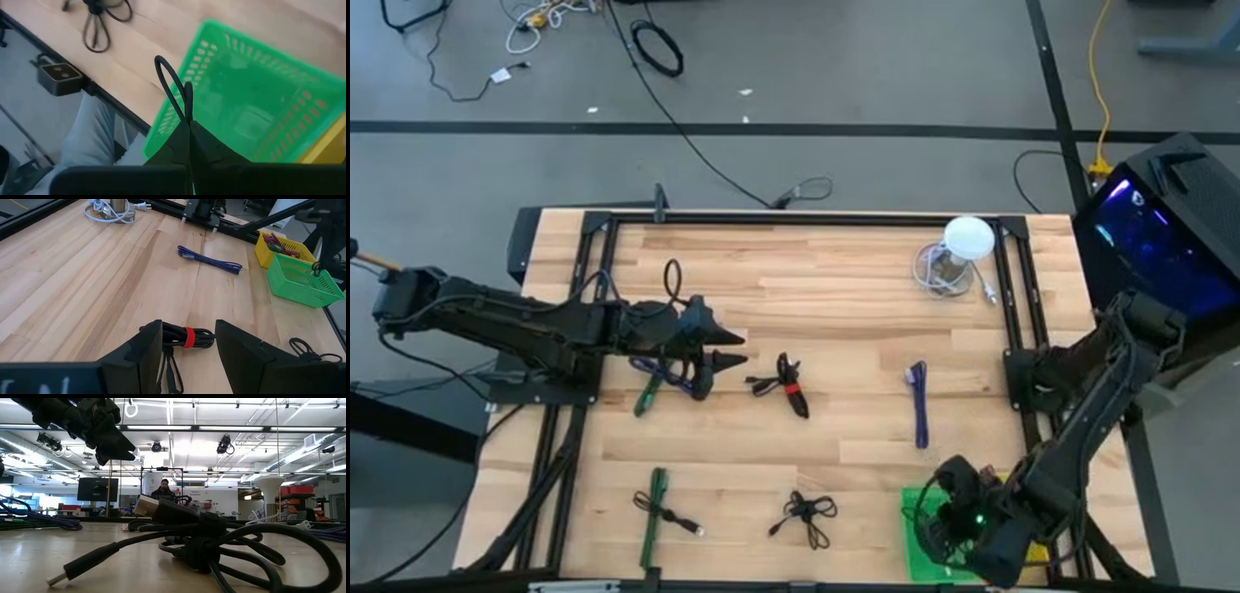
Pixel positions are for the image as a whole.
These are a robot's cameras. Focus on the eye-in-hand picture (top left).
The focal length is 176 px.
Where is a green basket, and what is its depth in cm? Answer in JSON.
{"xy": [254, 103], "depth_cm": 18.4}
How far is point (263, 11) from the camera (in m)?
0.164
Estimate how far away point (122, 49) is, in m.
0.243
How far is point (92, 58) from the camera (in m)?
0.270
